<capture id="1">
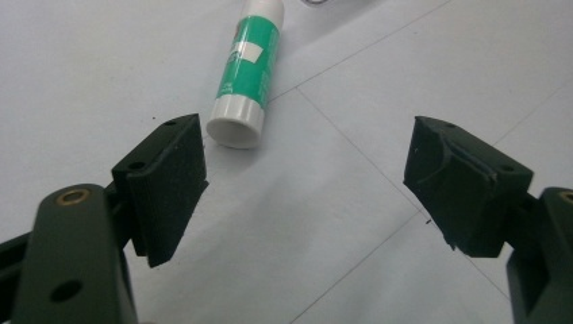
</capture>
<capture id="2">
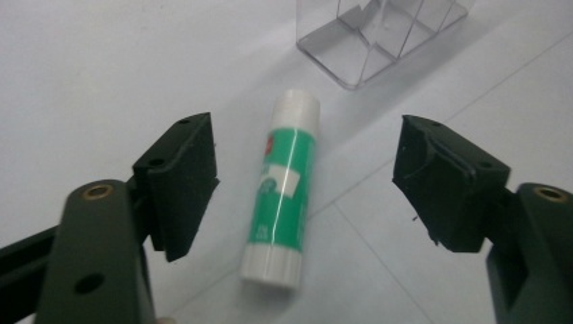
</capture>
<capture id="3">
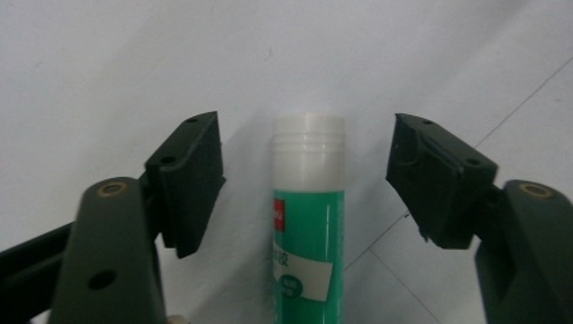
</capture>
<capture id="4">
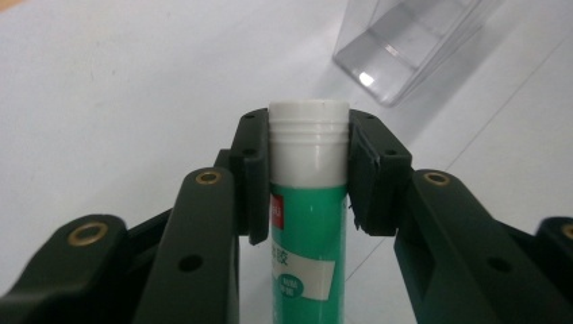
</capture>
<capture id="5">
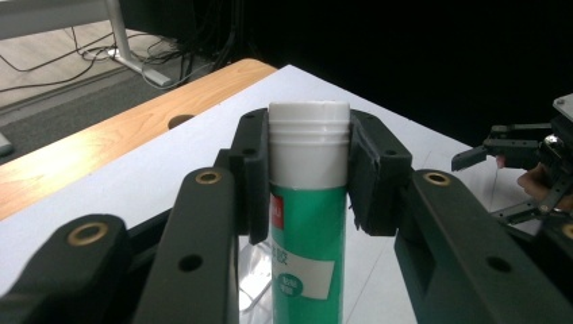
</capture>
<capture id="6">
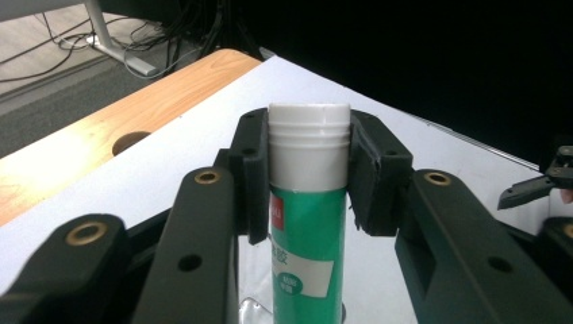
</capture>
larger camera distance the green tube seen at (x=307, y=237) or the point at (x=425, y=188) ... green tube seen at (x=307, y=237)
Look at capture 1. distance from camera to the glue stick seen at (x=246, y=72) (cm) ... 14
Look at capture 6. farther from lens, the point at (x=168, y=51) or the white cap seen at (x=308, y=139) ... point at (x=168, y=51)
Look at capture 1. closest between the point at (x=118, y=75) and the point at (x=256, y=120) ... point at (x=256, y=120)
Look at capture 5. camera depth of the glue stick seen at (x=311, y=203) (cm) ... 10
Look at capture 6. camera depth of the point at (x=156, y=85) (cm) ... 40
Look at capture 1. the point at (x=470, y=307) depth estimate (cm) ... 11
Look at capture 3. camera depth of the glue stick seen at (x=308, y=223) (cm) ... 9
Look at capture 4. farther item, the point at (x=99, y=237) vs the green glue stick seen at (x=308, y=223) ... green glue stick seen at (x=308, y=223)
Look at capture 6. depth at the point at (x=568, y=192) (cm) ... 25
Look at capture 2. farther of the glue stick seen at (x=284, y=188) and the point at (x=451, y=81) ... point at (x=451, y=81)
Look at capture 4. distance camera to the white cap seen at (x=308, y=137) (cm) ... 10
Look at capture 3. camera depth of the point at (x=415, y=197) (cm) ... 9
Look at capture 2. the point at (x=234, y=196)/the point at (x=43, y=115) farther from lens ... point at (x=43, y=115)
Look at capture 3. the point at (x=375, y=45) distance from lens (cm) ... 12
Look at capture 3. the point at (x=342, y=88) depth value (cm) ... 12
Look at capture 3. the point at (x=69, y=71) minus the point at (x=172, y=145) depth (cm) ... 4
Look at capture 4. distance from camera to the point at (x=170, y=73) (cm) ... 21
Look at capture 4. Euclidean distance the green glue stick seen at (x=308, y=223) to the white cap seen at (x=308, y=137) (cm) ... 3
